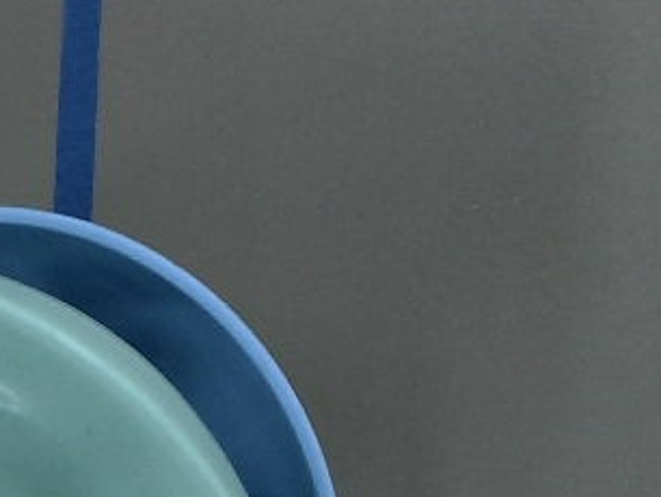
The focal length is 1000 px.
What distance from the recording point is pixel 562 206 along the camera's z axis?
0.810 ft

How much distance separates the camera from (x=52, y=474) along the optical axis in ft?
0.636

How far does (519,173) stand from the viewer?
246 mm

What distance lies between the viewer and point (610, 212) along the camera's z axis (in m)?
0.247

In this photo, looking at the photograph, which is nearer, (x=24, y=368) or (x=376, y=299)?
(x=24, y=368)

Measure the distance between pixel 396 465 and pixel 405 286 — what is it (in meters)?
0.042

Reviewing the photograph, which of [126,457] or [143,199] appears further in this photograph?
[143,199]

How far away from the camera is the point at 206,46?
0.244 m

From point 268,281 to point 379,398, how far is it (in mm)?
38

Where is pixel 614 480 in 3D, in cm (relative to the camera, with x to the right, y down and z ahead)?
(6.5, 5.3, 24.9)

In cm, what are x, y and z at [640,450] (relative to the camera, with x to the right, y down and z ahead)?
(7.1, 4.6, 24.9)

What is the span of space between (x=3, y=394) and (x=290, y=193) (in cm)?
8.8

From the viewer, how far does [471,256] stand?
0.247 meters

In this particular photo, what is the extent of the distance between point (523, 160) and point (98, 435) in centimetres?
12.1

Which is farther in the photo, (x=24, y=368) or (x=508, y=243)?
(x=508, y=243)

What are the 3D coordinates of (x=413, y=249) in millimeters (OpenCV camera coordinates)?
(20, 0, 246)

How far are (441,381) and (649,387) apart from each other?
0.047m

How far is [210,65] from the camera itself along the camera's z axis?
24.4 cm

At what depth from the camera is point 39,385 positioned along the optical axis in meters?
0.187

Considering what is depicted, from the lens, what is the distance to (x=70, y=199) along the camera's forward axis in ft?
0.801

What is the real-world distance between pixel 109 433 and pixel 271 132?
3.52 inches
